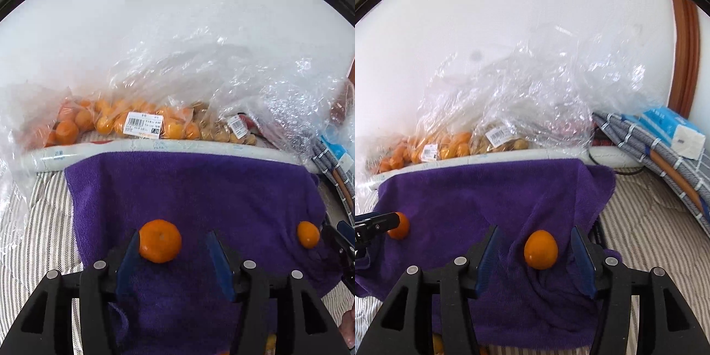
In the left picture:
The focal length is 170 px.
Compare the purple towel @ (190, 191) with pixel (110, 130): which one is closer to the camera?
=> the purple towel @ (190, 191)
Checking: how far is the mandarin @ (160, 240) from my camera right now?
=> about 13.3 cm
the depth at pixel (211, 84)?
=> about 26.1 cm
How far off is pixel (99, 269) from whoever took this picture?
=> about 6.6 cm
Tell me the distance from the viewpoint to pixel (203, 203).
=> about 19.5 cm
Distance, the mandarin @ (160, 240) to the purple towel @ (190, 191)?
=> about 8.3 cm
